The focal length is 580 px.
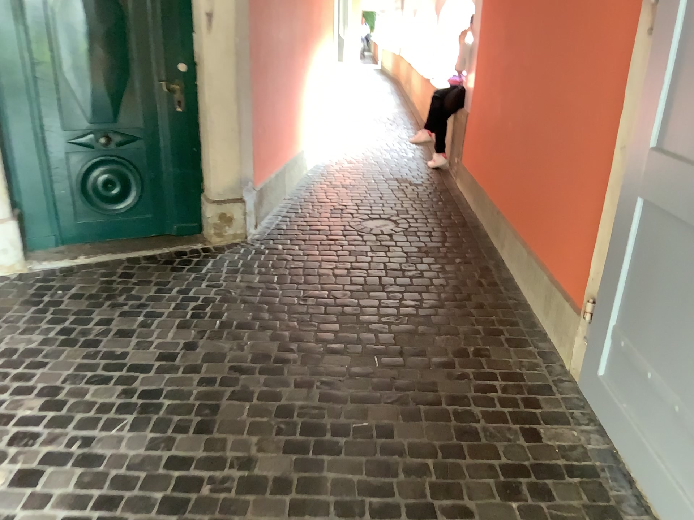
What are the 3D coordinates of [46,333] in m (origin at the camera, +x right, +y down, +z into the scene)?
(-1.38, 0.34, 2.68)

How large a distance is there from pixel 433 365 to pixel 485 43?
9.05 ft

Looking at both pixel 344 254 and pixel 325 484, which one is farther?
pixel 344 254

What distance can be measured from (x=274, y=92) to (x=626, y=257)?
3.10m

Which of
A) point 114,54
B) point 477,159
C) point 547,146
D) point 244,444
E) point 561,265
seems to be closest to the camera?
point 244,444

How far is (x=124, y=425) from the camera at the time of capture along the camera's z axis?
2.10 m

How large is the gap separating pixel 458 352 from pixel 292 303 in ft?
2.91

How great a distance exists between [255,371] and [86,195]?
72.7 inches

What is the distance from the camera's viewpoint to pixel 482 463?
1959 mm

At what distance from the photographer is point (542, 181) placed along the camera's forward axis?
2.90 metres

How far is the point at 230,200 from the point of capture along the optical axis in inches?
144

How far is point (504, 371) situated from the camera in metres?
2.44

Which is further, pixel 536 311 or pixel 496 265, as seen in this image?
pixel 496 265

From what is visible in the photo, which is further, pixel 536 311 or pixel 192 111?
pixel 192 111

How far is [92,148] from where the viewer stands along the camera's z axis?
3.44 meters

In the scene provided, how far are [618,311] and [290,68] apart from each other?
11.7ft

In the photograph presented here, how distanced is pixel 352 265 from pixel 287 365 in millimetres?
1074

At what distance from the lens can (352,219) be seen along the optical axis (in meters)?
4.10

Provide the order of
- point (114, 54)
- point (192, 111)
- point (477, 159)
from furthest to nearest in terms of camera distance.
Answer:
point (477, 159), point (192, 111), point (114, 54)

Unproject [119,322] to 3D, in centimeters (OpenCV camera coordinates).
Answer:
(-107, 30, 278)

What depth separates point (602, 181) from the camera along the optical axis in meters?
2.22

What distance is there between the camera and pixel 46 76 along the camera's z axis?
10.5 feet

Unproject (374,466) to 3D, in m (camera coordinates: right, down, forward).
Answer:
(0.11, 0.69, 1.94)
